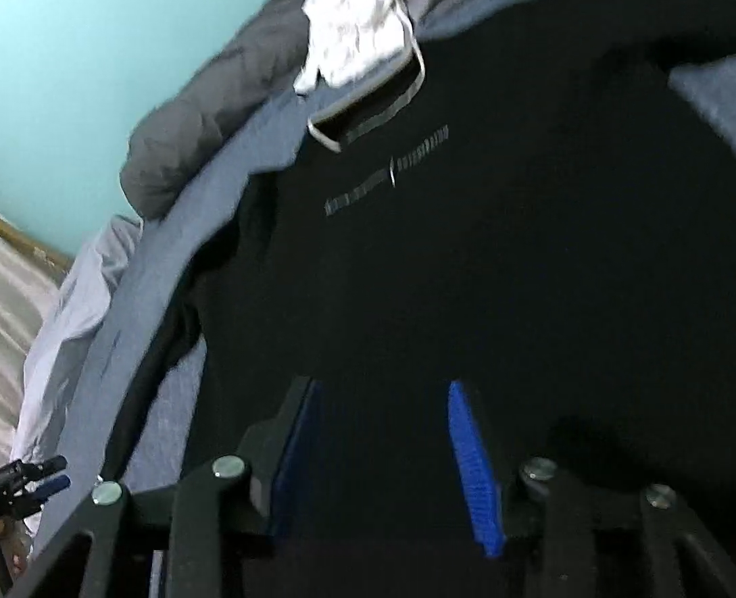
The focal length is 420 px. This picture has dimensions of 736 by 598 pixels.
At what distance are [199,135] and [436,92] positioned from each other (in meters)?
0.817

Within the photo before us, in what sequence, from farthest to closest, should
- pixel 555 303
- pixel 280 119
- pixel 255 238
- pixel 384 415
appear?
pixel 280 119
pixel 255 238
pixel 384 415
pixel 555 303

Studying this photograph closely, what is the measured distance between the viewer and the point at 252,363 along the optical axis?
317 mm

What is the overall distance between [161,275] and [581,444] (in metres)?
0.839

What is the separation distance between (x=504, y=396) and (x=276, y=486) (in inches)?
4.72

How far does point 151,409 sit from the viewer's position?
0.473 metres

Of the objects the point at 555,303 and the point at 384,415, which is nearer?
the point at 555,303

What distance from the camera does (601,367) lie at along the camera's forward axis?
0.143 meters

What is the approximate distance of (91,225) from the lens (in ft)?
5.283

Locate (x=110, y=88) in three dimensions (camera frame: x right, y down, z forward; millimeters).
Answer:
(-916, -729, 1125)

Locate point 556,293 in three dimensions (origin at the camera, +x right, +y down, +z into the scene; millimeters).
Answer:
(84, -2, 173)

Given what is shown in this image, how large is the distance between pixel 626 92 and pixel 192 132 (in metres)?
1.024

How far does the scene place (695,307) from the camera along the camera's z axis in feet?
0.395

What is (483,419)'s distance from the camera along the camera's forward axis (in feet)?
0.322

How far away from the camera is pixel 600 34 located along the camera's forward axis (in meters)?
0.203

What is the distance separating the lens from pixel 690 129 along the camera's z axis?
0.145 m

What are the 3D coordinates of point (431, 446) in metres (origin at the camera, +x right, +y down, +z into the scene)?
(0.028, 0.067, 0.180)

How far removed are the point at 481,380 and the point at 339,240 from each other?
0.600 feet

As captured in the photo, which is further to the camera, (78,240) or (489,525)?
(78,240)

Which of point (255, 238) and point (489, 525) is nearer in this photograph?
point (489, 525)

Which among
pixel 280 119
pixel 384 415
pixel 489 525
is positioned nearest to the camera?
pixel 489 525

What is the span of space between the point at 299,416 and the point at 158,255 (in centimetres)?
98.5

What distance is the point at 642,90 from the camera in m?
0.173
